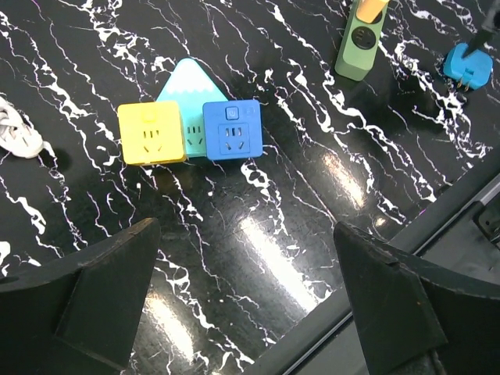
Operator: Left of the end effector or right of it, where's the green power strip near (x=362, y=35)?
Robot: right
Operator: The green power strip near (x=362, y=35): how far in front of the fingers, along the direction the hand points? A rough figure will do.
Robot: 14 inches
